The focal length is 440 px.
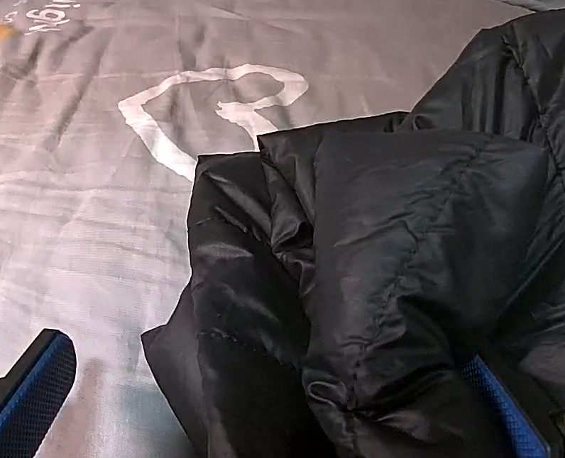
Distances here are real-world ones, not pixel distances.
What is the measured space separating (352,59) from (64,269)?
25.9 centimetres

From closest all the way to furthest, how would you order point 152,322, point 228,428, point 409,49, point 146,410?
point 228,428
point 146,410
point 152,322
point 409,49

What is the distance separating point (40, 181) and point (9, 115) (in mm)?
81

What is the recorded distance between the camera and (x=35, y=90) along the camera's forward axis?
25.4 cm

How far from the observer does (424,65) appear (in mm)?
315

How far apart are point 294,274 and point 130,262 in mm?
87

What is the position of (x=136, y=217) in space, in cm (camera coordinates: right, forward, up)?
(-6.3, 18.1, 0.5)

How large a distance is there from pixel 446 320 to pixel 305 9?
38.4cm

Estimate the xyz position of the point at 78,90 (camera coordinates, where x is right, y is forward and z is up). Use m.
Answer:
(-0.137, 0.260, 0.093)

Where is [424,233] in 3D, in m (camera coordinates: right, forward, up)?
(0.028, 0.084, -0.001)

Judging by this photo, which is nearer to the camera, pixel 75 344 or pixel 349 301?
pixel 349 301

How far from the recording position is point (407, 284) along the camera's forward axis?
0.082m

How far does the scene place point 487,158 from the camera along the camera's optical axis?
8.8 cm

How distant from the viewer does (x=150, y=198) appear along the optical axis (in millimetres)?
190

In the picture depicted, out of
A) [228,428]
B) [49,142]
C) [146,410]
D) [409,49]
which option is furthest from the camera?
[409,49]

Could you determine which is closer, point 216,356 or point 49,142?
point 216,356

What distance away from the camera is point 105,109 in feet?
0.801

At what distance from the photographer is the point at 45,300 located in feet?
0.472

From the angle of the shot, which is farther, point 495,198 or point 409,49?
point 409,49

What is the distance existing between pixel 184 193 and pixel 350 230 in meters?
0.122

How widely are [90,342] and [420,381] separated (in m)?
0.107

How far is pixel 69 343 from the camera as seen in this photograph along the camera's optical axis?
10.7 cm

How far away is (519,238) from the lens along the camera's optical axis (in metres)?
0.087
